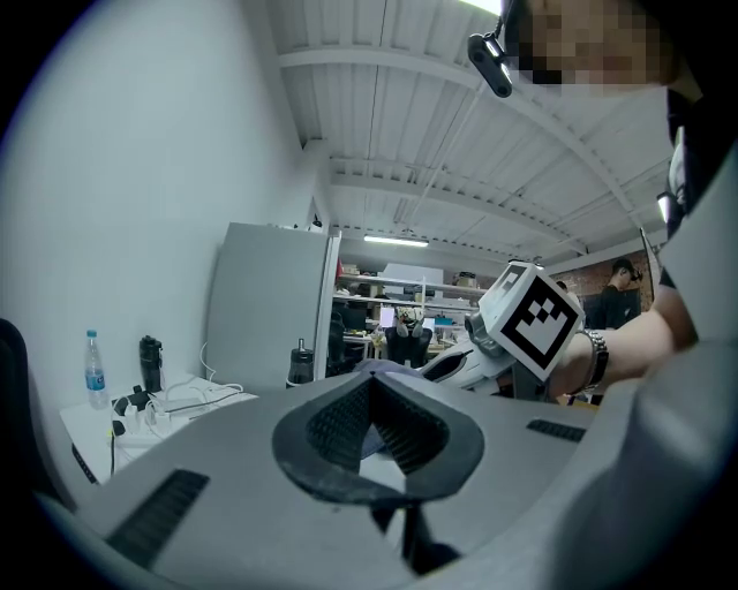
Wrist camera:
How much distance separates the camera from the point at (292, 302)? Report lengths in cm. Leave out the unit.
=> 71.0
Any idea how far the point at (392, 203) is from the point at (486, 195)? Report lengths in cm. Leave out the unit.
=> 142.3
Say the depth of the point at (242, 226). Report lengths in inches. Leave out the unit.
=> 26.9
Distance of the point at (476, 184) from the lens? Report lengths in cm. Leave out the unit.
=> 190.4
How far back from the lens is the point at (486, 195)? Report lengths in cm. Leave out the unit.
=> 204.7
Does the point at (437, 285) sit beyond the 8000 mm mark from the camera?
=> no
